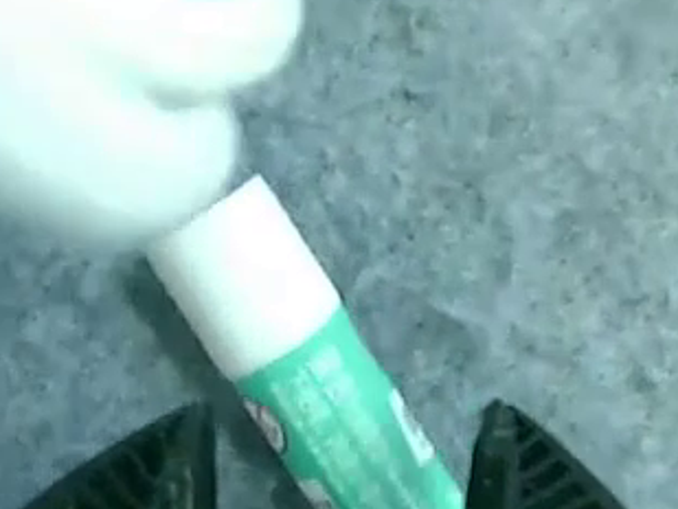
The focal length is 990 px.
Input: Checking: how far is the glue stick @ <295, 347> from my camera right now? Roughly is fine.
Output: 13 centimetres
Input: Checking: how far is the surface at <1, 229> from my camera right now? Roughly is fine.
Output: 14 centimetres
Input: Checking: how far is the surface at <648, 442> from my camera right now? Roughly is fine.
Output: 16 centimetres
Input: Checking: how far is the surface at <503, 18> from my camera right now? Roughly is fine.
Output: 15 centimetres
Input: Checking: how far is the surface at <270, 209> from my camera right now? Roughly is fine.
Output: 14 centimetres
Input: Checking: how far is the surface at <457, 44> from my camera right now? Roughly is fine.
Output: 15 centimetres
